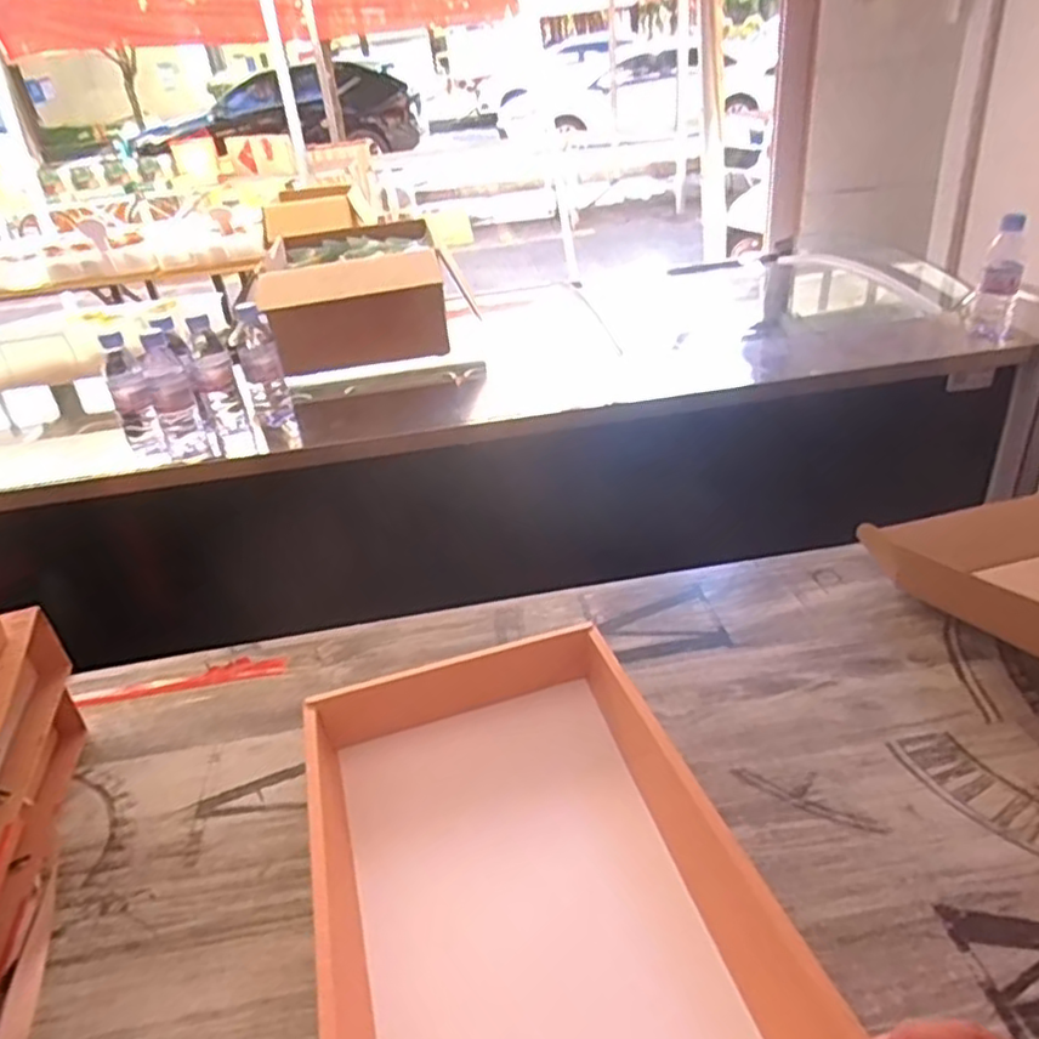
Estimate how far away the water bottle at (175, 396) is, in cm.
112.4
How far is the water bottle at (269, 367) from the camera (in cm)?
116.4
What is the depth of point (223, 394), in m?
1.133
